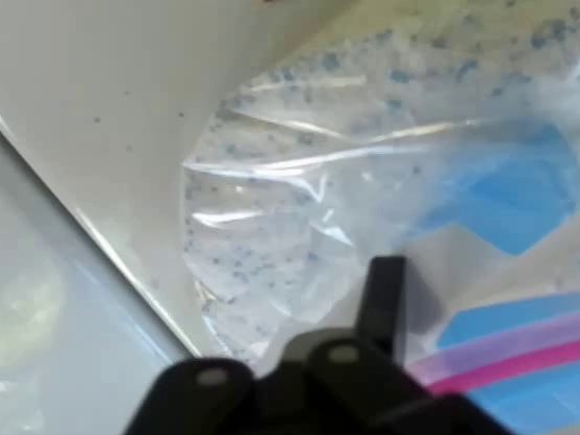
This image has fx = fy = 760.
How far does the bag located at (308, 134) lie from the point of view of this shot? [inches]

I'd estimate 8.0 inches.

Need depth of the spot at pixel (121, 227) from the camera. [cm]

Depth: 23.1 centimetres.

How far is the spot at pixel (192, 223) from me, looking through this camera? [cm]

22.1 centimetres.

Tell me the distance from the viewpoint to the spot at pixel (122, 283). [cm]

Its depth is about 24.7 centimetres.

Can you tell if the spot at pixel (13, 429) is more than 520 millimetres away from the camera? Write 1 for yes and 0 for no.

0

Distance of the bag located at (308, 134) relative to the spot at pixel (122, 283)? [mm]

About 82 millimetres.

